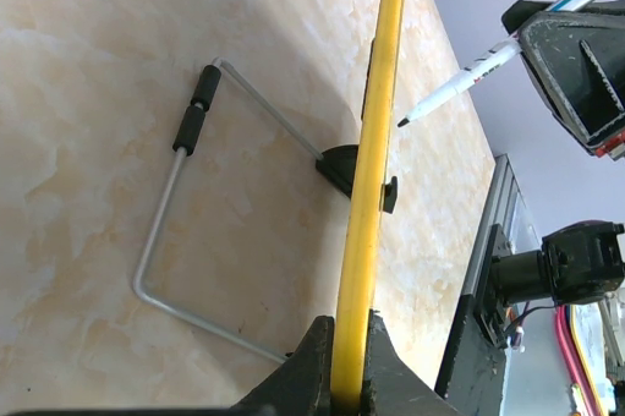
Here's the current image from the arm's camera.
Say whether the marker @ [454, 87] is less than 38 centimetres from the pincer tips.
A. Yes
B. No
A
